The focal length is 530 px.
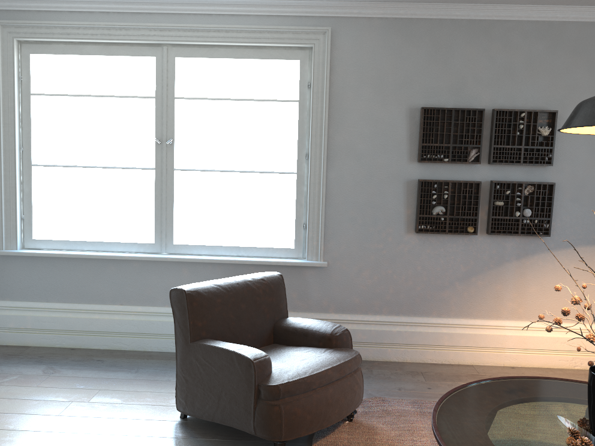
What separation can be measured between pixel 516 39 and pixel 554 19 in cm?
31

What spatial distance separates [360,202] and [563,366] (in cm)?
204

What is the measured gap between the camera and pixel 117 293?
4.28 metres

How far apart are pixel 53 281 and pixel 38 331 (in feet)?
1.40

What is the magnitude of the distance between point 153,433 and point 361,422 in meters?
1.19

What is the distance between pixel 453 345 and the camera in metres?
4.19

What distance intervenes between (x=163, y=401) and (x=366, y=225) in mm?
1942

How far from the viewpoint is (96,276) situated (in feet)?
14.0

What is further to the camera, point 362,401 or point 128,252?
point 128,252

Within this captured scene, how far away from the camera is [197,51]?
4104 millimetres

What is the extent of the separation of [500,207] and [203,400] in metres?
2.59

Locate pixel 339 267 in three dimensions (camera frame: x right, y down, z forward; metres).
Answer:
(0.33, 0.35, 4.20)

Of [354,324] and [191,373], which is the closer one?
[191,373]

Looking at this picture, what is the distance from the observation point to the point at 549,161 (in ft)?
13.3

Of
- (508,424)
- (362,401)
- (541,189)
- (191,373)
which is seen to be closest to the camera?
(508,424)

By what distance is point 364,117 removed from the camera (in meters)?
4.08

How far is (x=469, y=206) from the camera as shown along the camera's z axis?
4099 mm

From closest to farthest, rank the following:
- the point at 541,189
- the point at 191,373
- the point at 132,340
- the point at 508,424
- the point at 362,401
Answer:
1. the point at 508,424
2. the point at 191,373
3. the point at 362,401
4. the point at 541,189
5. the point at 132,340

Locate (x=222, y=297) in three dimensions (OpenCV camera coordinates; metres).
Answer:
(-0.45, 0.44, 3.16)

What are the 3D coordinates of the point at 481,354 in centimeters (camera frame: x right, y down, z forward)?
(144, 103, 418)

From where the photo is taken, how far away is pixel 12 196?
4215mm

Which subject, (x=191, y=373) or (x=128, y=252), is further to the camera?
(x=128, y=252)

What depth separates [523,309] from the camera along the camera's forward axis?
13.7 ft
